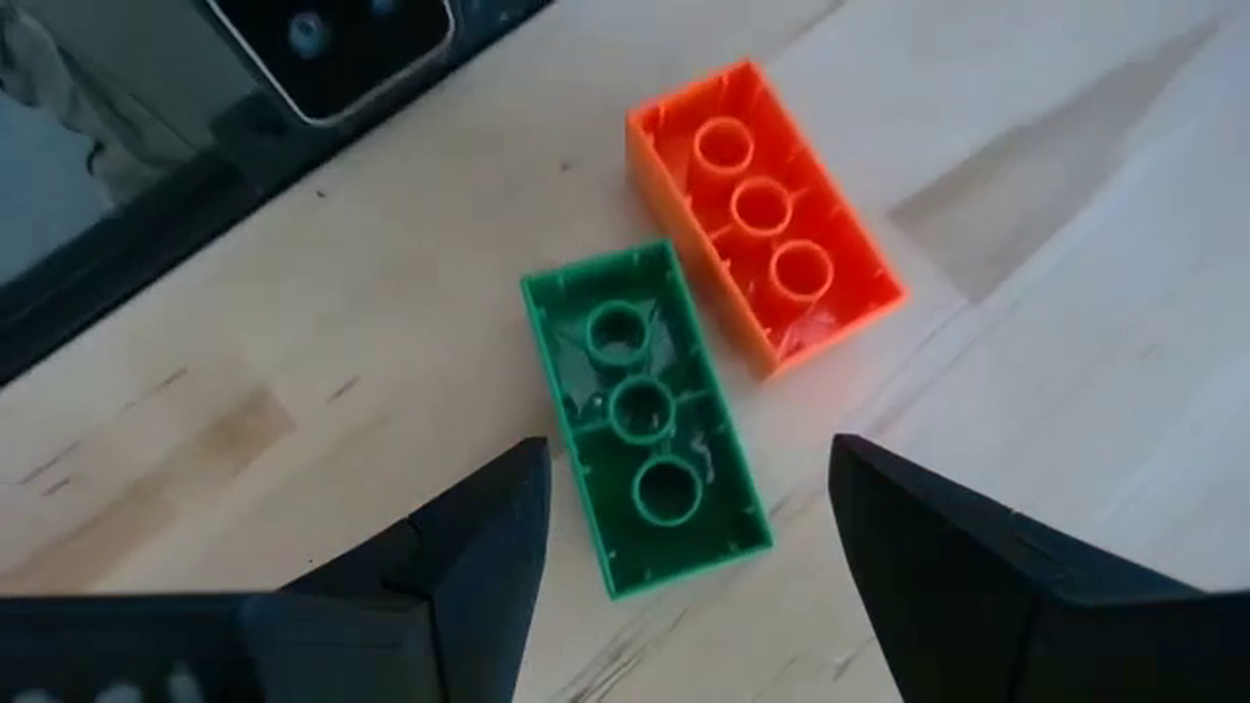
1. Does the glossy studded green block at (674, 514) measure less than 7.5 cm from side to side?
Yes.
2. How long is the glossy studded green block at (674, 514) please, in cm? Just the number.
6.5
